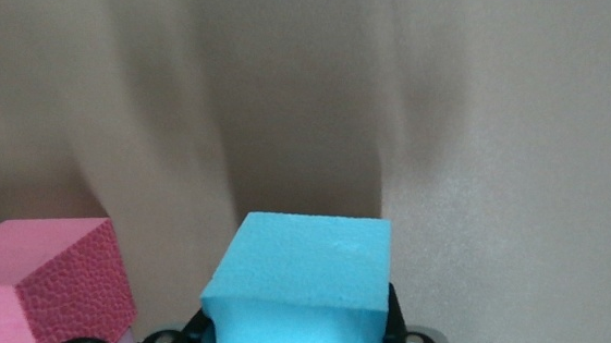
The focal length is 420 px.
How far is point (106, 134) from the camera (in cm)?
19.7
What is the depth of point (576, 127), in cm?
17.2
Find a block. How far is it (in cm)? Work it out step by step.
Location: (296, 295)
Opposite edges: (205, 313), (387, 313)
Size in the image = 387 - 205 = 182 px
Real size: about 5.5 cm
Depth = focal length * real size / size in the image = 420 * 5.5 / 182 = 12.7 cm
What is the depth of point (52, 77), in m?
0.192
